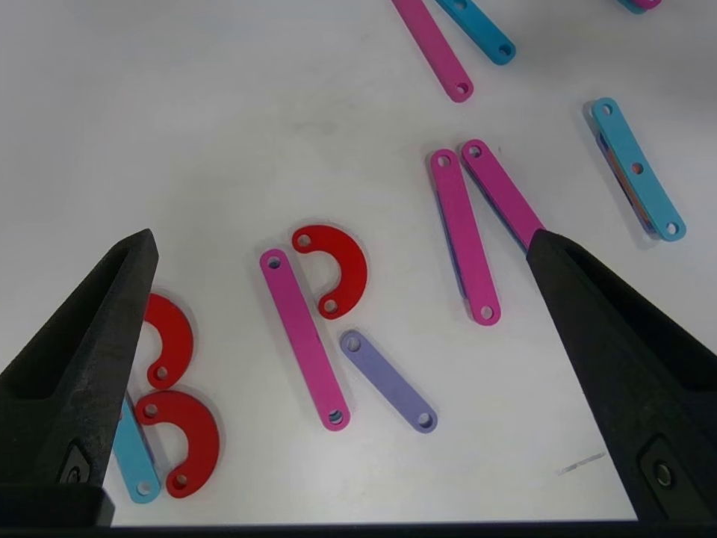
(1) Give the depth of the plastic strips seen at column 305, row 337 relative to the camera. I need it in centimetres. Round it.
Solution: The camera is 33 centimetres from the plastic strips seen at column 305, row 337.
(2) Give the depth of the point at column 713, row 193 relative to the camera. I need it in centimetres. Round it.
Solution: Looks like 40 centimetres.
(3) What depth would a depth sensor at the camera report for the point at column 320, row 62? I need it in centimetres. Round it.
Solution: It's about 37 centimetres away.
(4) What's the distance between the plastic strips seen at column 305, row 337 and the point at column 713, row 193? I need it in centimetres. Round it.
Solution: Estimated: 33 centimetres.
(5) How much is the distance from the point at column 520, row 102 to the point at column 302, row 139? I need it in centimetres. Round it.
Solution: That's roughly 17 centimetres.
